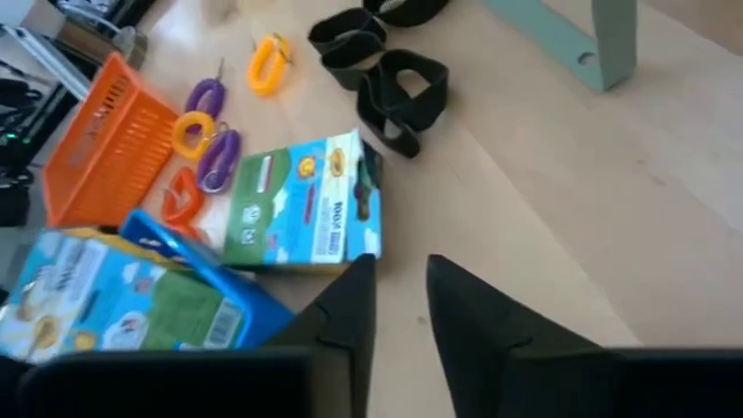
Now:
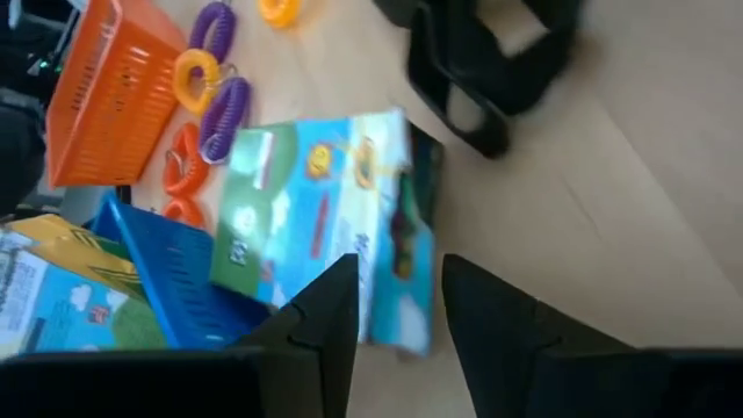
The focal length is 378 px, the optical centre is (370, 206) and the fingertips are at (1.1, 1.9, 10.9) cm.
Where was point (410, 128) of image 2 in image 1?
[363, 140]
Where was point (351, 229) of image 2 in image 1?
[330, 201]
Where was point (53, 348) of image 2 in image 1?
[105, 314]
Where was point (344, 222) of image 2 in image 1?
[325, 198]
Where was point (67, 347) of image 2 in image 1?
[115, 313]
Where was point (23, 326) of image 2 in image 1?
[82, 297]
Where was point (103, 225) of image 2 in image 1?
[131, 231]
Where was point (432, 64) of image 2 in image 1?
[373, 107]
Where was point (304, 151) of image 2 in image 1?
[295, 163]
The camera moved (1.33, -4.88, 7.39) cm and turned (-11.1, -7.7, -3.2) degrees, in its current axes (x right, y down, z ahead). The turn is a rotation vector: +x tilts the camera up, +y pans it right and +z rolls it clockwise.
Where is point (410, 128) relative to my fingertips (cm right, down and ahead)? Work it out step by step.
In image 1: (363, 140)
Lens distortion: small
With the camera's turn undone = (363, 140) rotated by (11.1, 7.7, 3.2) degrees = (421, 61)
Parallax in y = 61 - 128 = -67 px
Pixels from centre = 61 - 206 = -145 px
Depth = (focal length * move down - pixels from centre * move ahead) / parallax = (378 * (-4.88) - (-145) * 7.39) / (-67) = (-1844.64 - (-1071.55)) / (-67) = -773.09 / (-67) = 11.5 cm
Right of the camera = (x - centre x) * depth / focal length = (410 - 370) * 11.5 / 378 = 1.2 cm
Down from the camera = (y - centre y) * depth / focal length = (128 - 206) * 11.5 / 378 = -2.4 cm
Offset = (right, down, depth) - fingertips = (1.2, -2.4, 11.5) - (1.1, 1.9, 10.9) = (0.1, -4.3, 0.6) cm
Would the fingertips close on that exact spot? no
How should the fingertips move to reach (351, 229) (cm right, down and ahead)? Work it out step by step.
In image 1: (330, 201)
Lens distortion: small
With the camera's turn undone = (330, 201) rotated by (11.1, 7.7, 3.2) degrees = (383, 126)
Parallax in y = 126 - 229 = -103 px
Pixels from centre = 126 - 206 = -80 px
Depth = (focal length * move down - pixels from centre * move ahead) / parallax = (378 * (-4.88) - (-80) * 7.39) / (-103) = (-1844.64 - (-591.2)) / (-103) = -1253.44 / (-103) = 12.2 cm
Right of the camera = (x - centre x) * depth / focal length = (351 - 370) * 12.2 / 378 = -0.6 cm
Down from the camera = (y - centre y) * depth / focal length = (229 - 206) * 12.2 / 378 = 0.7 cm
Offset = (right, down, depth) - fingertips = (-0.6, 0.7, 12.2) - (1.1, 1.9, 10.9) = (-1.7, -1.2, 1.3) cm
Would the fingertips close on that exact spot? maybe
